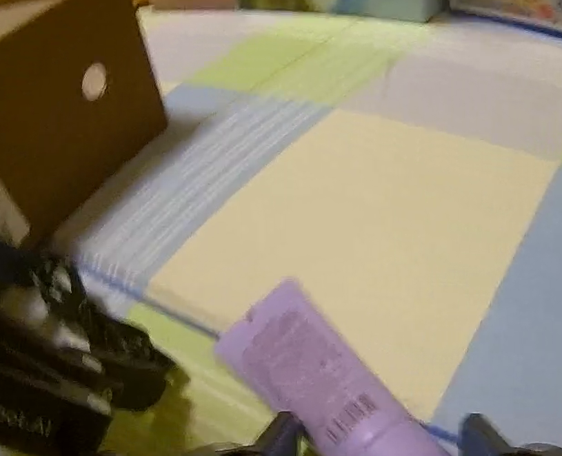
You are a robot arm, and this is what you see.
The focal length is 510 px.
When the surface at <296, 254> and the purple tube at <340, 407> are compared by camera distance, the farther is the surface at <296, 254>.
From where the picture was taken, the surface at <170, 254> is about 25.3 centimeters away.
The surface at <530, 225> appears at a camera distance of 22.1 centimeters.
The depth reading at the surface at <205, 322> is 21.7 centimeters.
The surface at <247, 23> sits 48.2 centimeters from the camera.
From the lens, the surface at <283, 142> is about 30.6 centimeters away.
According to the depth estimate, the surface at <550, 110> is 29.1 centimeters from the camera.
